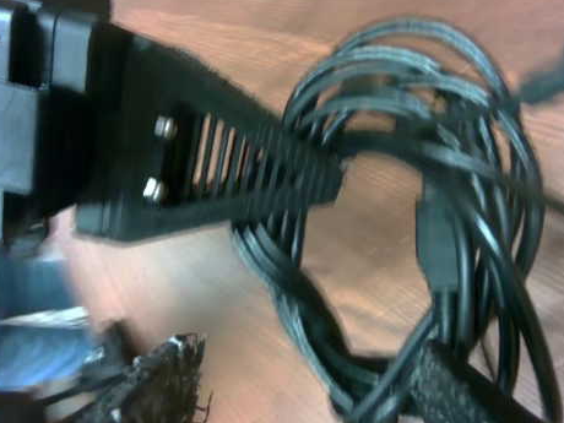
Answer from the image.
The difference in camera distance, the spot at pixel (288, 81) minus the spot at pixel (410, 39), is 9.0cm.
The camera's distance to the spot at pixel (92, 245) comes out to 64.8cm.
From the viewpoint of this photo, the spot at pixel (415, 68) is 12.6cm away.
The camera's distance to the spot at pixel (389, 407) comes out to 11.3cm.
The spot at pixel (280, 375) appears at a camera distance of 30.7cm.
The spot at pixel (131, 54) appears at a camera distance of 11.9cm.
